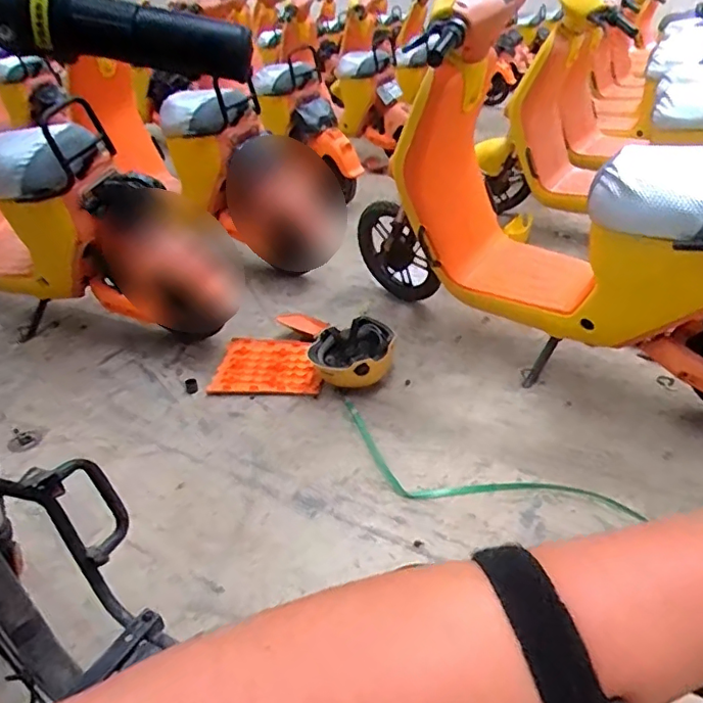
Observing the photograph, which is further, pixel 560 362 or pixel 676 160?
pixel 560 362

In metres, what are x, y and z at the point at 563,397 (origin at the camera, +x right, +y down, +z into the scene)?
(0.601, 0.132, 1.636)

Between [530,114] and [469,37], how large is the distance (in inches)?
47.64

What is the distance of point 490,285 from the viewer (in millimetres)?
1845

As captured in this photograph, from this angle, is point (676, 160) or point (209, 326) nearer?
point (676, 160)

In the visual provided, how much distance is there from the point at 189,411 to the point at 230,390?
126mm

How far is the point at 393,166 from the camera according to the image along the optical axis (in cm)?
164.8

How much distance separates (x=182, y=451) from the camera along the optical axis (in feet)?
4.776

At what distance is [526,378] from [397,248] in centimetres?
66.2

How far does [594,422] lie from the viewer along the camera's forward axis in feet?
5.132

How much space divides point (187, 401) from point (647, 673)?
152.8cm

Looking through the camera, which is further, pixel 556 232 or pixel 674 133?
pixel 556 232

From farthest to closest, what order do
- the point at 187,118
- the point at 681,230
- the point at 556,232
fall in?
1. the point at 556,232
2. the point at 187,118
3. the point at 681,230

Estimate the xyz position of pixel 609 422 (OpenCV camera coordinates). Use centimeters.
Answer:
(69.7, 19.2, 155.9)

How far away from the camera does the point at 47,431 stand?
57.98 inches

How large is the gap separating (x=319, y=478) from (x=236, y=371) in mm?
496

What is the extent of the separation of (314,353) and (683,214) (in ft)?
3.159

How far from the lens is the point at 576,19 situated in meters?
2.101

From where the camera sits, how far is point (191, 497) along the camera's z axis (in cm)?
135.8

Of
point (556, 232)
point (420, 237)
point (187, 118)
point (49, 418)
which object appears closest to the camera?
point (49, 418)

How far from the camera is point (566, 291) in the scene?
1785 millimetres

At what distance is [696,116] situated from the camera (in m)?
2.046

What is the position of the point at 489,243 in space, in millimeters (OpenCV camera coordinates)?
(428, -334, 1785)
